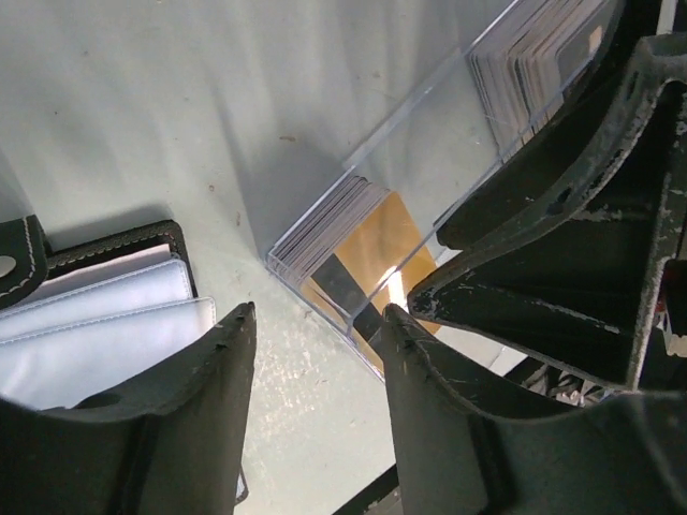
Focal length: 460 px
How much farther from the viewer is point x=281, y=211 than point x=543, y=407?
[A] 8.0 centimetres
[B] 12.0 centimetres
[B] 12.0 centimetres
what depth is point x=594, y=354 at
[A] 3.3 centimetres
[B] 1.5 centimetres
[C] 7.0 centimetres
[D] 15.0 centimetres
[D] 15.0 centimetres
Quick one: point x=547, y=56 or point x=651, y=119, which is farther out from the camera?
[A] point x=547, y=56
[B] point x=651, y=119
[A] point x=547, y=56
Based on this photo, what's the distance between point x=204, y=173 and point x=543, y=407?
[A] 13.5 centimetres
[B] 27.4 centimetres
[A] 13.5 centimetres
